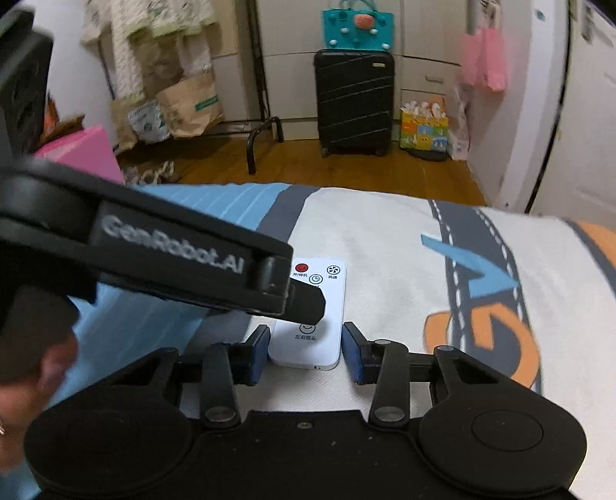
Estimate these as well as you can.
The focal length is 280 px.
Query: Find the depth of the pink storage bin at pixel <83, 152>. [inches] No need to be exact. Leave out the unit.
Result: 9
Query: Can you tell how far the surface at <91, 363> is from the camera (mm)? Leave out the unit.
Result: 158
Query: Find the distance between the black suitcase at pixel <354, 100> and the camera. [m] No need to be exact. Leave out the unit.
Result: 1.10
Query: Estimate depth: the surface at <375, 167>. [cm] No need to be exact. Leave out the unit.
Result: 122
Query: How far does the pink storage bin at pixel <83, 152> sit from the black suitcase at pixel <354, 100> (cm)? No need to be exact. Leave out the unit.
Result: 116
